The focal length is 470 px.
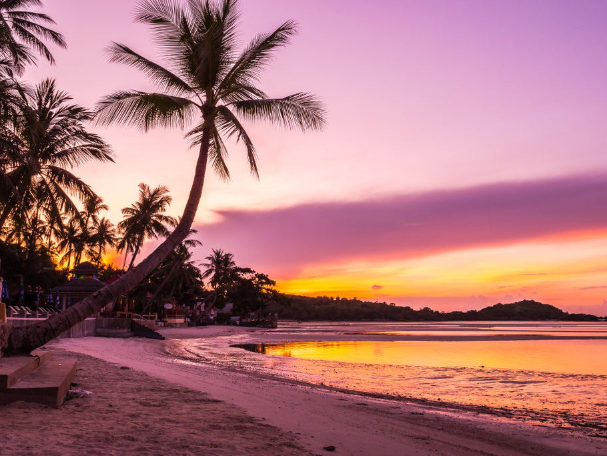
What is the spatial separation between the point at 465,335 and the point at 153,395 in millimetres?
41400

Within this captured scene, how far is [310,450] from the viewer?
4.91 metres

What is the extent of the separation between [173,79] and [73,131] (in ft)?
41.9

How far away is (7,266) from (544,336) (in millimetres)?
46868

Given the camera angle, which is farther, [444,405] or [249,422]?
[444,405]

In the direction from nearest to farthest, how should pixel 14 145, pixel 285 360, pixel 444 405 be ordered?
pixel 444 405 → pixel 14 145 → pixel 285 360

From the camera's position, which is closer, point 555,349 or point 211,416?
point 211,416

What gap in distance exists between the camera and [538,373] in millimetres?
15703

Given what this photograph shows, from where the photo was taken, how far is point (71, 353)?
43.6ft

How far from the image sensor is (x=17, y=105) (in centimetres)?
1284

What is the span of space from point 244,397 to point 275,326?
58105mm

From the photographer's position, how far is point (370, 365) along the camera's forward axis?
1767 cm

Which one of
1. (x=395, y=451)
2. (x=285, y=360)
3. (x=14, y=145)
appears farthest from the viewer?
(x=285, y=360)

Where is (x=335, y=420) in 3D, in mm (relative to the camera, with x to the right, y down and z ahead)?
(456, 2778, 6801)

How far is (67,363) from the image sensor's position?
28.5 feet

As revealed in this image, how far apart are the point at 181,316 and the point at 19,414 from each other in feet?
168

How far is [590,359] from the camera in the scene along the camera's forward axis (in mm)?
21149

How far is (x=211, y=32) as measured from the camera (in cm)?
1099

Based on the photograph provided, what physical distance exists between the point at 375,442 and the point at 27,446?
3.67m

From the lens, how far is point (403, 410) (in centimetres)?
839

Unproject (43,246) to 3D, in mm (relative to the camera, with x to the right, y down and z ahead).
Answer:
(-25985, 1864, 47409)

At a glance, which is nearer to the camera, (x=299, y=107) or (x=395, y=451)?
(x=395, y=451)

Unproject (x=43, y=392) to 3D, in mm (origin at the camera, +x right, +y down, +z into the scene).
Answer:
(-3203, 2018, 5825)
